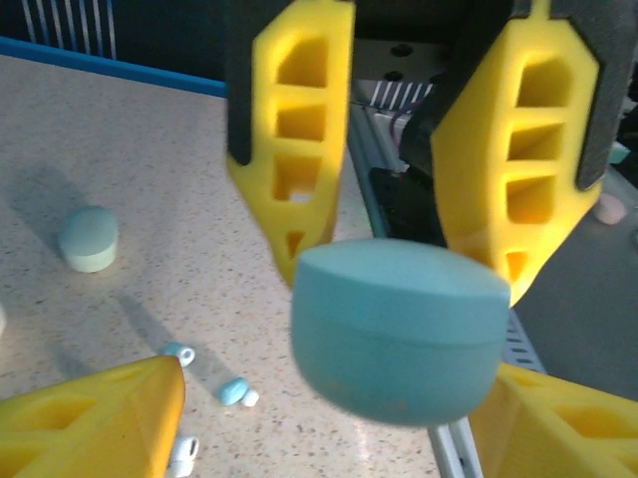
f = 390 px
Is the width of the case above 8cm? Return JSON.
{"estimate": false}
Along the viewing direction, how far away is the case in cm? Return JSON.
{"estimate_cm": 5.5}
